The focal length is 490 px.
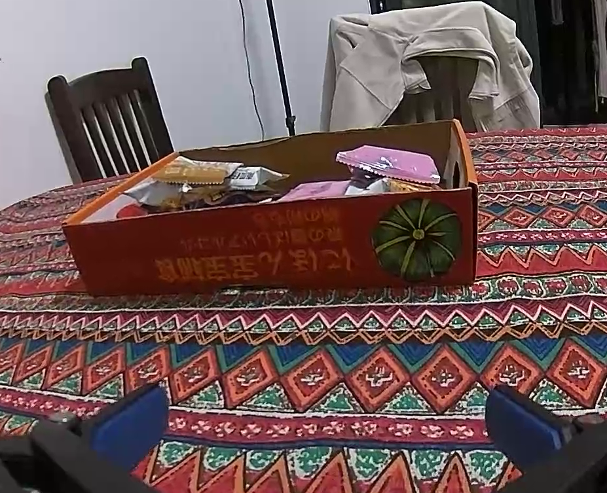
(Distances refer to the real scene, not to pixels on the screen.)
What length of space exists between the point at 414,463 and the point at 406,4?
2050 millimetres

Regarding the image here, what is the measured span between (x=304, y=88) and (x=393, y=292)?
171.3 cm

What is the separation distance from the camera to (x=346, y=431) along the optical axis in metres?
0.217

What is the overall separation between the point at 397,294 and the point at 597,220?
0.205 m

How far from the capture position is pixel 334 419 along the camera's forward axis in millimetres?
225

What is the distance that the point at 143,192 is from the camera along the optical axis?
0.404 metres

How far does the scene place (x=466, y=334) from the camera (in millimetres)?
265

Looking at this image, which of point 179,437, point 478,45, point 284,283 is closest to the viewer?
point 179,437

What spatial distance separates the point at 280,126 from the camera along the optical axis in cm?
195.4

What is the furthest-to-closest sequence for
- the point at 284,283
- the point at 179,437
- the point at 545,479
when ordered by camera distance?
1. the point at 284,283
2. the point at 179,437
3. the point at 545,479

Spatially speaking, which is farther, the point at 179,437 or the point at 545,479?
the point at 179,437

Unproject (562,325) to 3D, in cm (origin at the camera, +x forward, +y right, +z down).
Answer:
(25.4, 15.1, 4.5)

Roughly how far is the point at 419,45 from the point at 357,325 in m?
1.046

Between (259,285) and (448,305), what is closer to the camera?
(448,305)

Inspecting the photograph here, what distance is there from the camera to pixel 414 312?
0.299 meters

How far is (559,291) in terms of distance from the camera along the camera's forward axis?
11.27 inches

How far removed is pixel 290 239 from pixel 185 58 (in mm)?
1366

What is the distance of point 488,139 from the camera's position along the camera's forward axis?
656 mm

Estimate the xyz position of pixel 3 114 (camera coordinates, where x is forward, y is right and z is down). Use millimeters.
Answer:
(816, -601, -269)

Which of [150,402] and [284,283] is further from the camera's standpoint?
[284,283]

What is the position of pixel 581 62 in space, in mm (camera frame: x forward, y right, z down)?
(2680, 1810, -1250)

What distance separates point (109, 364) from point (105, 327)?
0.053 meters

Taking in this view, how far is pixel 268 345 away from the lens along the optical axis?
0.966ft
